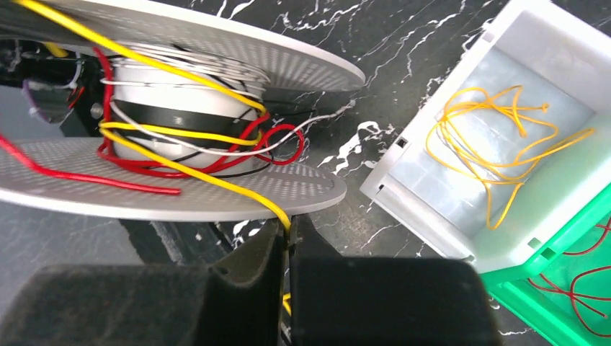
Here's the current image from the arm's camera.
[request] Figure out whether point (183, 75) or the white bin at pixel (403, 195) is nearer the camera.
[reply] Point (183, 75).
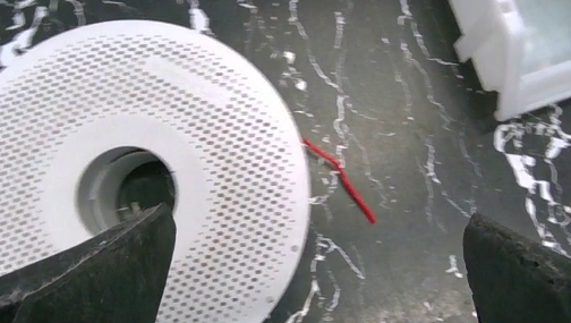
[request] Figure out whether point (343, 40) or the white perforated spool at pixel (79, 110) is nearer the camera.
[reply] The white perforated spool at pixel (79, 110).
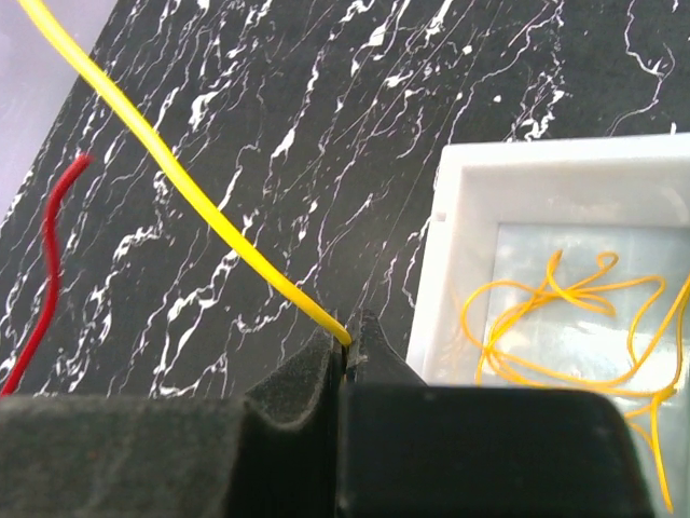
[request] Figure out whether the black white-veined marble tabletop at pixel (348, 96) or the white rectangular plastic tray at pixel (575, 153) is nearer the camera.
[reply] The white rectangular plastic tray.
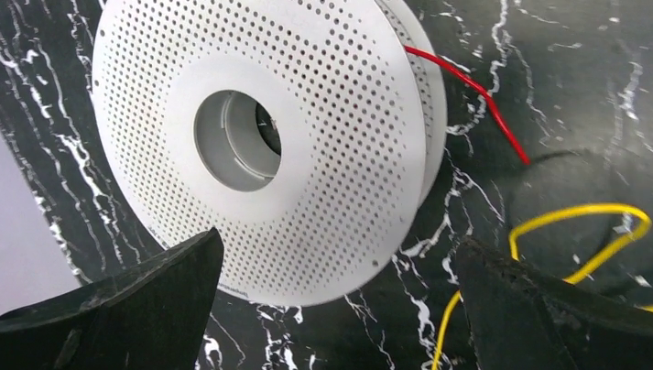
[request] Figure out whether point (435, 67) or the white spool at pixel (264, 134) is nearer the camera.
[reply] Point (435, 67).
